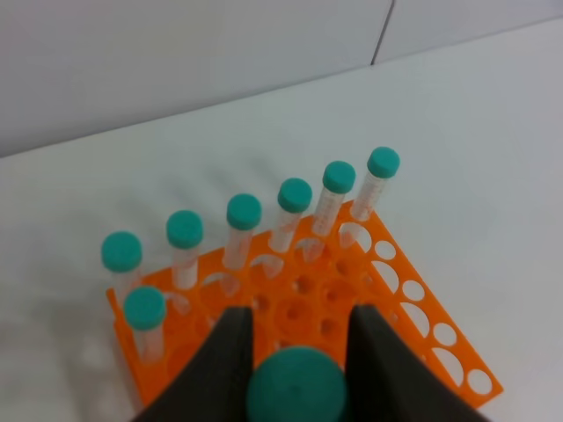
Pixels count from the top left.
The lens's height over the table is 379 mm.
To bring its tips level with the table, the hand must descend 264 mm.
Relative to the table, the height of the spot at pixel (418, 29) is 36 mm.
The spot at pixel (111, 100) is 27 mm above the table.
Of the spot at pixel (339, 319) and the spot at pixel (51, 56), the spot at pixel (339, 319) is lower.
